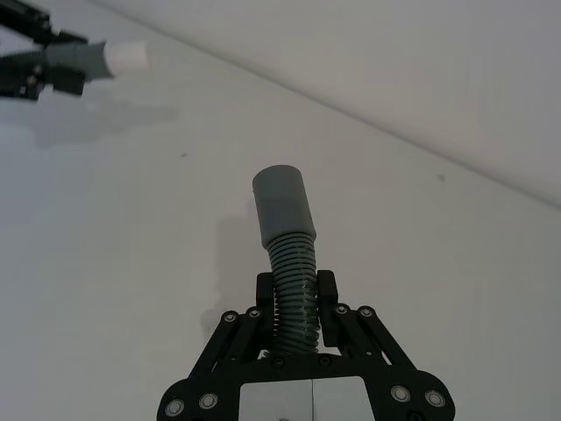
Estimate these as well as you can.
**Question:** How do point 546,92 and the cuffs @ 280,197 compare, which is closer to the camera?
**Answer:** The nearer one is the cuffs @ 280,197.

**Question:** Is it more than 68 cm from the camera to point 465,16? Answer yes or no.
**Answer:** no

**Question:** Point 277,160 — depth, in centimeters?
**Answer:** Point 277,160 sits about 33.4 cm away.

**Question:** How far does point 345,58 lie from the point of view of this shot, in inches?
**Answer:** 14.5 in from the camera.

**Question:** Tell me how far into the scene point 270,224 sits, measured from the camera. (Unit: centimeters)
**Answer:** Point 270,224 sits about 16.7 cm away.

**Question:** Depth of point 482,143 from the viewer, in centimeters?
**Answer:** It's 36.6 cm away.

